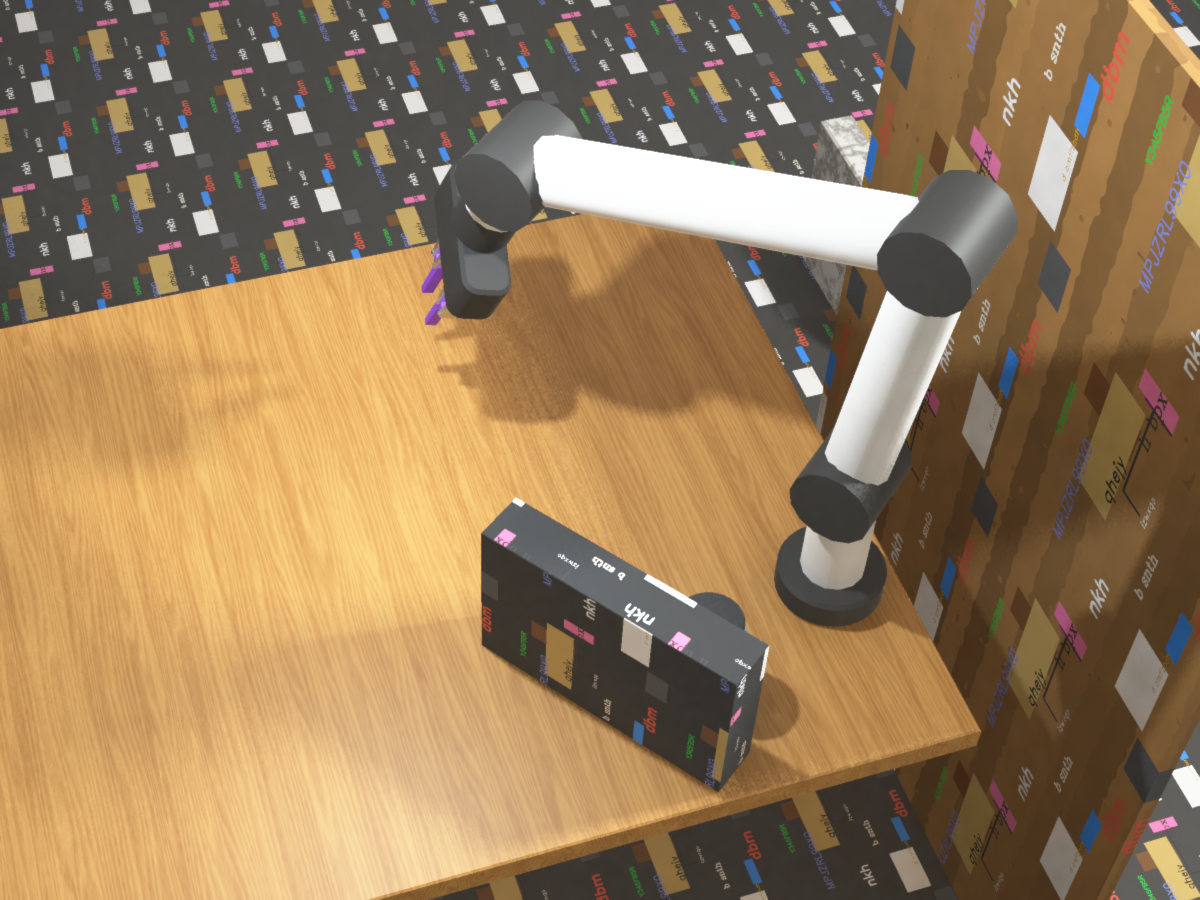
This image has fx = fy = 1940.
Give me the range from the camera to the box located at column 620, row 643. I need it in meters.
About 1.76 meters.
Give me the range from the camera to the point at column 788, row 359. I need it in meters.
About 3.37 meters.
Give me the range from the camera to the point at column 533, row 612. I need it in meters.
About 1.82 meters.
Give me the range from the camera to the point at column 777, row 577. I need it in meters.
About 1.97 meters.
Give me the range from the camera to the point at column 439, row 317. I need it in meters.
About 2.03 meters.
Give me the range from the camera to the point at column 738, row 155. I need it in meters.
About 3.72 meters.
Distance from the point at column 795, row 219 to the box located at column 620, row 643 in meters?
It comes to 0.42 meters.
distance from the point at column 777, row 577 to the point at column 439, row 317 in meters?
Roughly 0.44 meters.
